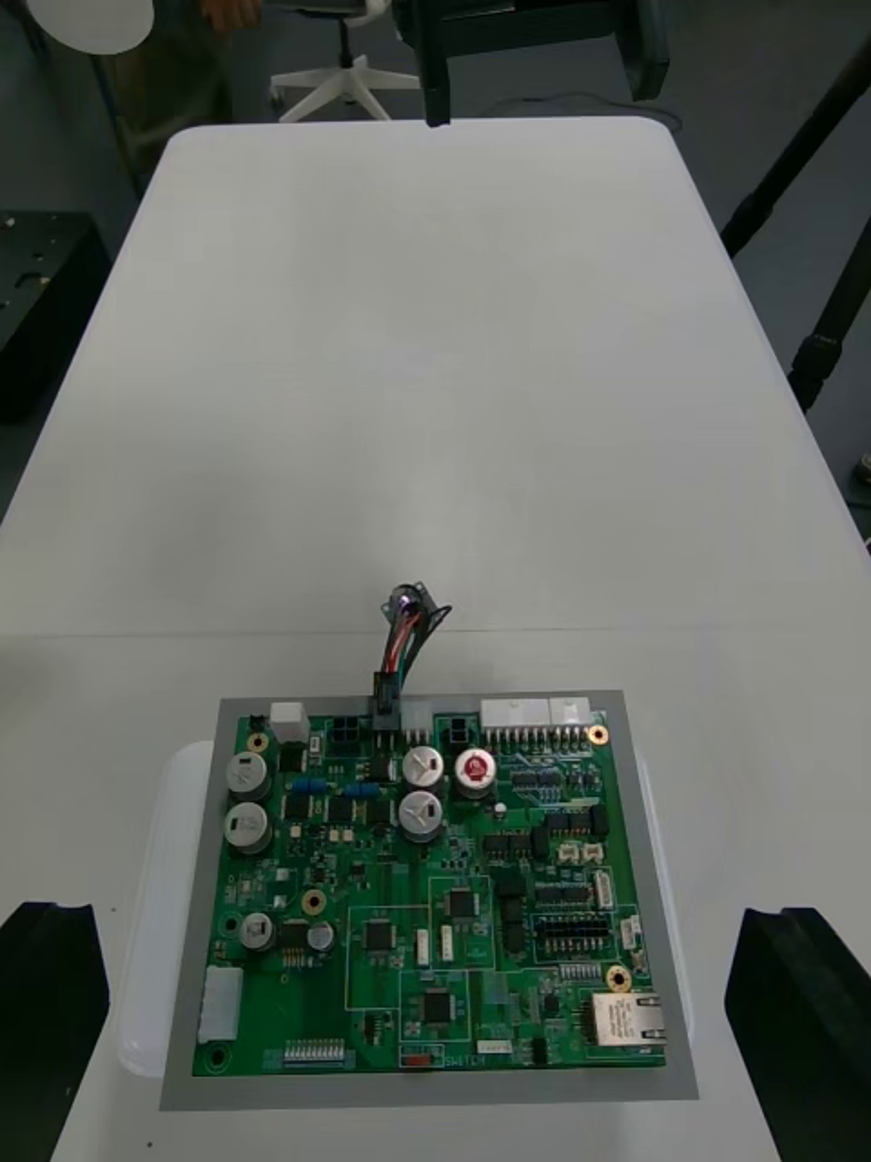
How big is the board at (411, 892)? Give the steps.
Real size ≈ 17.2 cm
Opposite edges: (215, 896), (634, 889)
Size in pixels = √((634 - 215)² + (896 - 889)²) = 419 px
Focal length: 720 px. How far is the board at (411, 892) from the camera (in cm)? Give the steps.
Distance from the camera = focal length · real size / size in pixels = 720 · 17.2 / 419 = 29.6 cm
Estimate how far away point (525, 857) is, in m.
0.299
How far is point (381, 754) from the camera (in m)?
0.324
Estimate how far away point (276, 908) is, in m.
0.289
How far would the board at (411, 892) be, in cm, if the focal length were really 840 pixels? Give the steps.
Distance from the camera = focal length · real size / size in pixels = 840 · 17.2 / 419 = 34.5 cm
